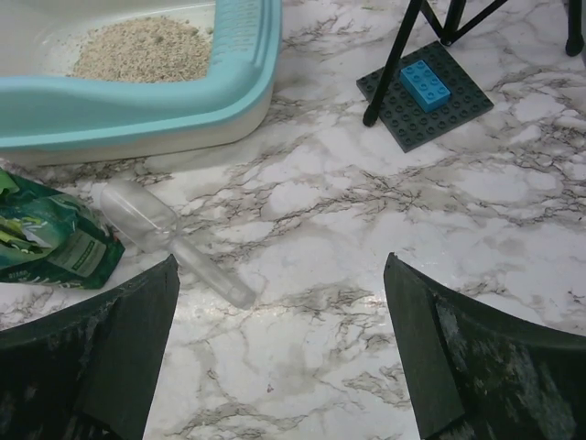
Operator: I want to know how far the point at (x=294, y=412) is from the camera. (in inches) Tell me briefly.
Robot: Relative to the camera, the point at (x=294, y=412) sits at a depth of 15 inches.
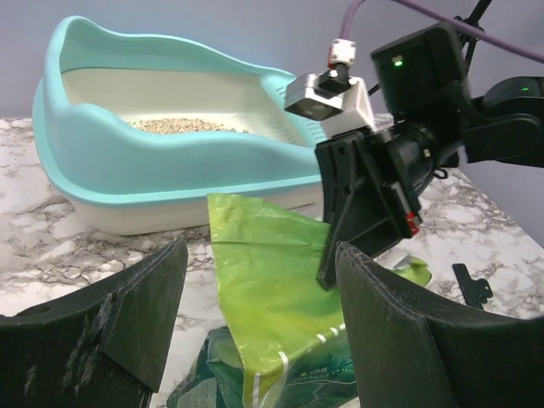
Operator: I want to know how far the point at (x=518, y=243) is from the camera. (in inches) Tell me briefly.
Robot: Relative to the camera, the point at (x=518, y=243) sits at a depth of 27 inches.
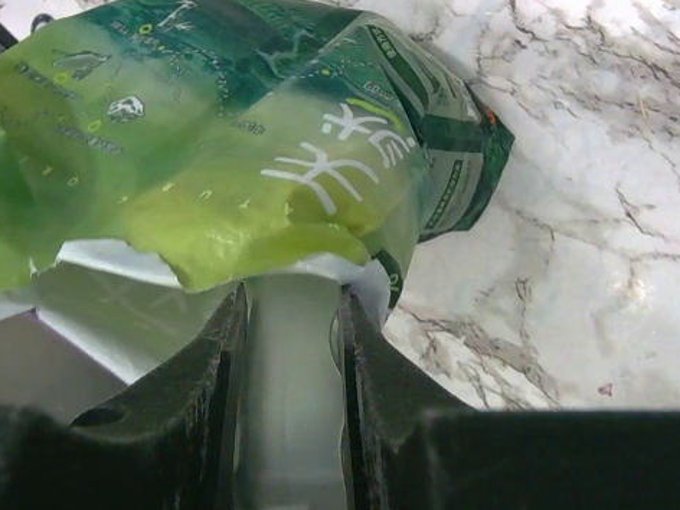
Operator: I want to know how far the point at (x=92, y=261) is from the camera. (in inches) Tell me briefly.
Robot: Relative to the camera, the point at (x=92, y=261) sits at a depth of 6 inches.
